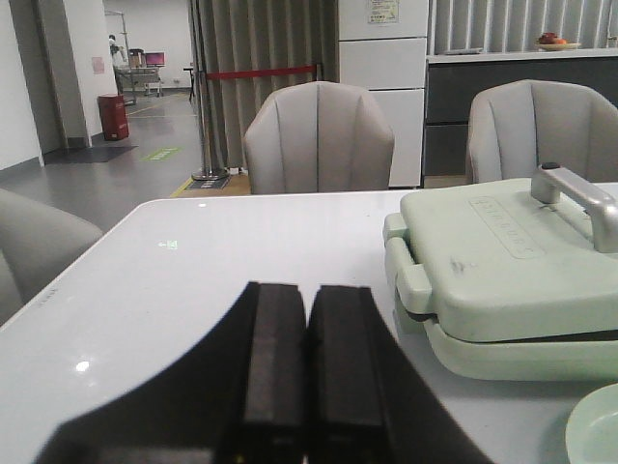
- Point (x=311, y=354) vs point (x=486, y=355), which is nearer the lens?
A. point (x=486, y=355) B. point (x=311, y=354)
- B
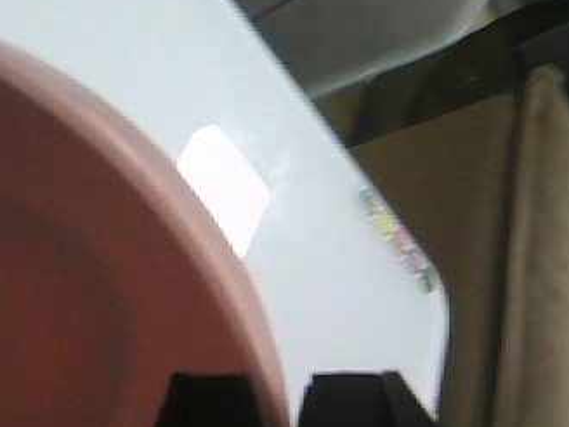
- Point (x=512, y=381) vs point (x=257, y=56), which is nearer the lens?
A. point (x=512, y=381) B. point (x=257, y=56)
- B
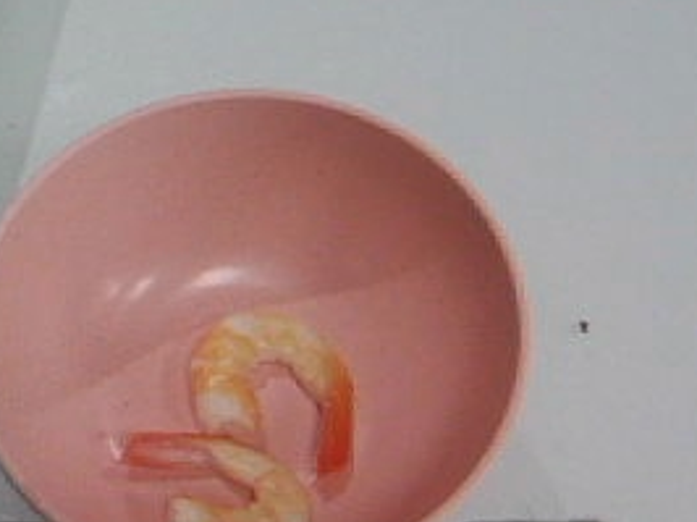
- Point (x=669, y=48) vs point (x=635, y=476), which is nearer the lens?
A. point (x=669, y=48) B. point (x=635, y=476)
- B
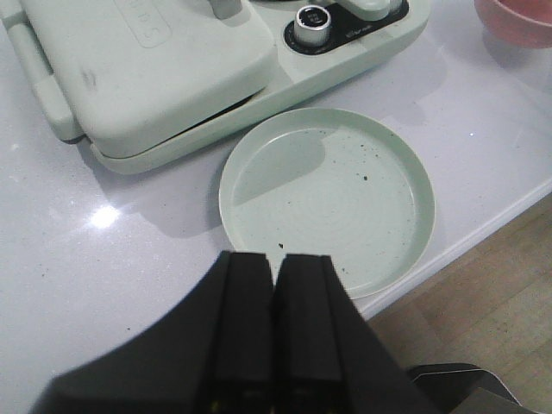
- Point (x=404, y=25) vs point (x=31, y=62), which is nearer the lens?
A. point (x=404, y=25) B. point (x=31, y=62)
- B
